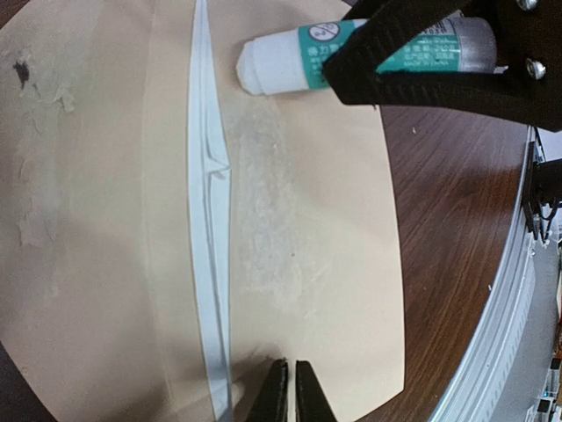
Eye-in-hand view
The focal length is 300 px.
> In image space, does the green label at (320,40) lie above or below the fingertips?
above
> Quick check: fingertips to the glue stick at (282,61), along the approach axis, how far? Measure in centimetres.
3.6 cm
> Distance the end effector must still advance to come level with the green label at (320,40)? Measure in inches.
1.3 in
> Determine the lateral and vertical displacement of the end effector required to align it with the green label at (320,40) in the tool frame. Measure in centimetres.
right 0.9 cm; up 10.4 cm
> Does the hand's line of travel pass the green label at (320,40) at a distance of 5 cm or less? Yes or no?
no
